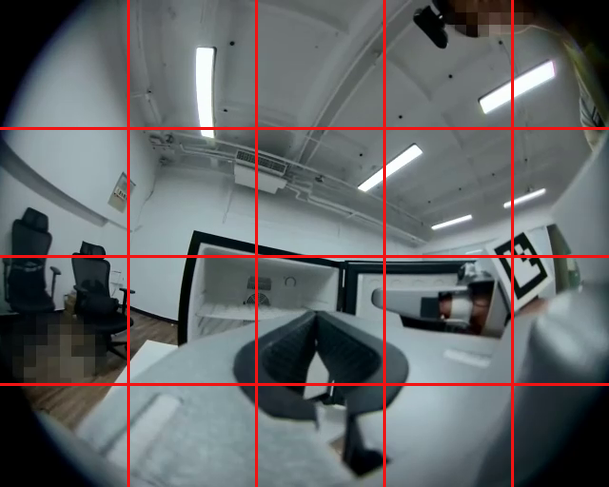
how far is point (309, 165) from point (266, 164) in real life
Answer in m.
The 3D distance between point (266, 164) and point (309, 165) comes to 1.08 metres.

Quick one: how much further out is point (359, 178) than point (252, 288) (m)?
With point (252, 288) set to zero depth, point (359, 178) sits at 2.66 metres.

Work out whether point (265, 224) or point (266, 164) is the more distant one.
Given point (265, 224) and point (266, 164), the farther one from the lens is point (265, 224).

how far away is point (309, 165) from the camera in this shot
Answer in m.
The camera sees point (309, 165) at a depth of 2.95 metres.

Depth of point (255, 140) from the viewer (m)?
Point (255, 140) has a depth from the camera of 2.27 metres.

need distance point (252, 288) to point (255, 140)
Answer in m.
The 3D distance between point (252, 288) and point (255, 140) comes to 2.84 metres.

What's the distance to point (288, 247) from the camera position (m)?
In this image, the depth of point (288, 247) is roughly 2.95 metres.

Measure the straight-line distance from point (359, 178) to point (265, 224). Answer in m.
The distance separating point (359, 178) and point (265, 224) is roughly 2.40 metres.

